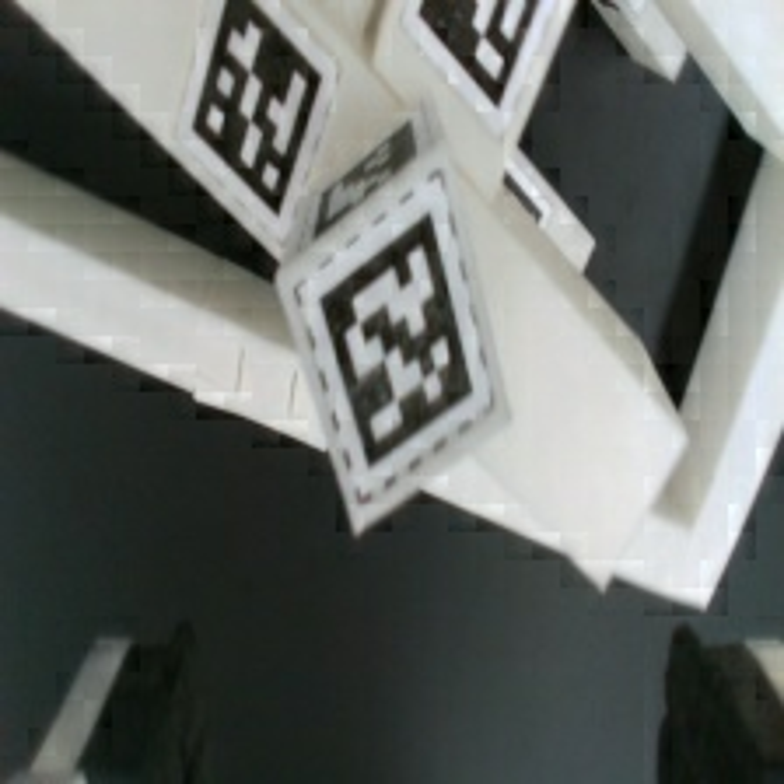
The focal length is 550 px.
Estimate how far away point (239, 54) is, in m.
0.112
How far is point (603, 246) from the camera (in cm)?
22.9
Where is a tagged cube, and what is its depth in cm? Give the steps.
Pixel: (386, 313)
Edges: (302, 350), (479, 295)
Apparent size = √((479 - 302)² + (350 - 295)²) = 185 px
Actual size ≈ 3.0 cm
Distance = focal length × actual size / apparent size = 550 × 3.0 / 185 = 8.9 cm
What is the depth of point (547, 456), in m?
0.137
